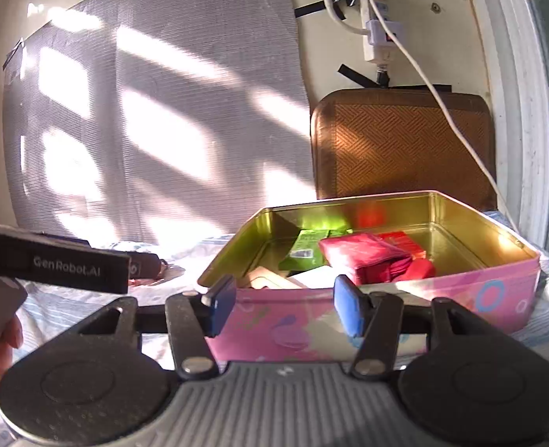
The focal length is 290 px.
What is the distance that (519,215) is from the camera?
0.424 metres

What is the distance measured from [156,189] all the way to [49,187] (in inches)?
11.45

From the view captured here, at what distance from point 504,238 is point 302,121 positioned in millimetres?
342

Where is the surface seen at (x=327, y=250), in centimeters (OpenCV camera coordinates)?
(5.7, 2.9, 31.3)

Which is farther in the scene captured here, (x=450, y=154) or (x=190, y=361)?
(x=450, y=154)

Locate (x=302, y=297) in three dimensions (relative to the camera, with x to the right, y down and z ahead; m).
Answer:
(0.019, 0.050, 0.191)

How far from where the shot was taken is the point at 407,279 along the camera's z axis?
0.786 feet

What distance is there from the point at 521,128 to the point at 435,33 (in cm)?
24.2

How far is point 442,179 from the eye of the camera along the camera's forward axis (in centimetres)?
44.7

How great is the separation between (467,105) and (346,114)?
23.3 centimetres

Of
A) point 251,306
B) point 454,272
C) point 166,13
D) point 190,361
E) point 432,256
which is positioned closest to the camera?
point 190,361

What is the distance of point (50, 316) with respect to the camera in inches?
11.12

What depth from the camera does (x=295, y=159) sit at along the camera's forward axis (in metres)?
0.471

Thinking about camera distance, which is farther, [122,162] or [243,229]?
[122,162]

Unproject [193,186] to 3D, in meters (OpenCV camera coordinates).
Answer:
(-0.141, -0.063, 0.496)

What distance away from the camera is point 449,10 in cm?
37.5

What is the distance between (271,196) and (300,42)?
270 mm

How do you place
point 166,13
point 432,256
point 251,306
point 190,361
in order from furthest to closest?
point 166,13 > point 432,256 > point 251,306 > point 190,361

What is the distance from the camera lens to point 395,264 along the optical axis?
0.255m

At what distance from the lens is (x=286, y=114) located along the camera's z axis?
451mm

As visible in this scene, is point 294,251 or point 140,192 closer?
point 294,251

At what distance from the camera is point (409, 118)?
0.417m

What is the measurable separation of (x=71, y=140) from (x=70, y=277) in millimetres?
522
